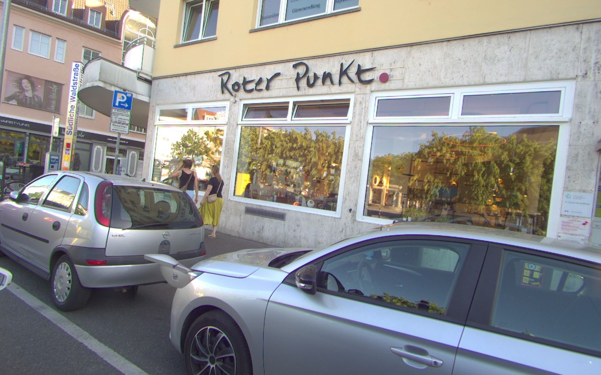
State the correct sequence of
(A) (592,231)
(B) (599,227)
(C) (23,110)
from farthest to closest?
1. (C) (23,110)
2. (B) (599,227)
3. (A) (592,231)

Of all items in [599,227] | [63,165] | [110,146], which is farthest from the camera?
[110,146]

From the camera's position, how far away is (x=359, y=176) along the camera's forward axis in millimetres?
6425

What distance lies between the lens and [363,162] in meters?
6.39

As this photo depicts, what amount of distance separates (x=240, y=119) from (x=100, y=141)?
21.3m

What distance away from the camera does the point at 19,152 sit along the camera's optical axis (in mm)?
25726

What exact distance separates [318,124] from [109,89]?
22.1 ft

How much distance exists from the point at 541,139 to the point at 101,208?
973 cm

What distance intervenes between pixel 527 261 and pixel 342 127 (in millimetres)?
5637

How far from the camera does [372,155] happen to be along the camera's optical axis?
262 inches

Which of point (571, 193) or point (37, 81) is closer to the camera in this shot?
point (571, 193)

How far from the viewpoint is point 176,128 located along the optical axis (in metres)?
10.6

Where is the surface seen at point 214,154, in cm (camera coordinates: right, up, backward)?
(-444, 205, -1577)

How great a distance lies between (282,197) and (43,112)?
21772 millimetres

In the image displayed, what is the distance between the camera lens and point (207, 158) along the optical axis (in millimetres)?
15332

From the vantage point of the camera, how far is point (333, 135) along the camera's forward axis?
504 inches

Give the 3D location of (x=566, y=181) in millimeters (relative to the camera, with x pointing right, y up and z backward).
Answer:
(4056, 213, -4737)

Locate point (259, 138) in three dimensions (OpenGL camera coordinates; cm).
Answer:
(-240, 311, -1731)

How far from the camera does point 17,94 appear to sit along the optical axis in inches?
827

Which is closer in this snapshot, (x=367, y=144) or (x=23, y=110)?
(x=367, y=144)

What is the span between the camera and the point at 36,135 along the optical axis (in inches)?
865

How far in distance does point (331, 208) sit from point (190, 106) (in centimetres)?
534

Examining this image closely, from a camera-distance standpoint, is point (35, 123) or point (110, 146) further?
point (110, 146)
